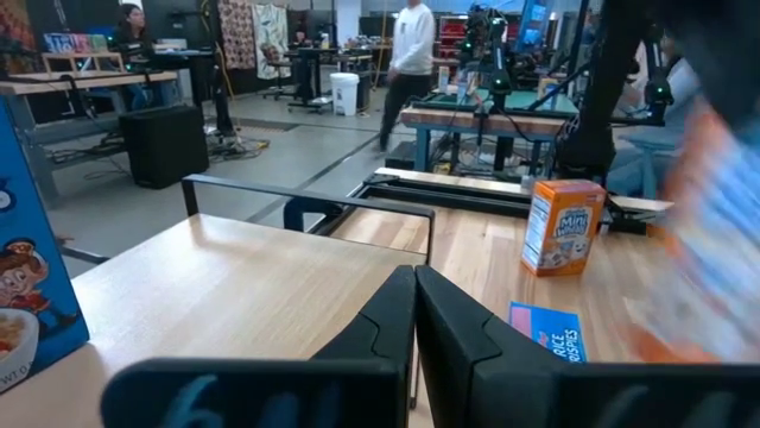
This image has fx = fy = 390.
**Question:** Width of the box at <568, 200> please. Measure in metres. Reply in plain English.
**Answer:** About 0.084 meters.

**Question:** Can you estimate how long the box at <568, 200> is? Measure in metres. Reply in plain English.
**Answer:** That's around 0.129 meters.

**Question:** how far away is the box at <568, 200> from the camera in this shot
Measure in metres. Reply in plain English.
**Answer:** 0.473 meters or so.

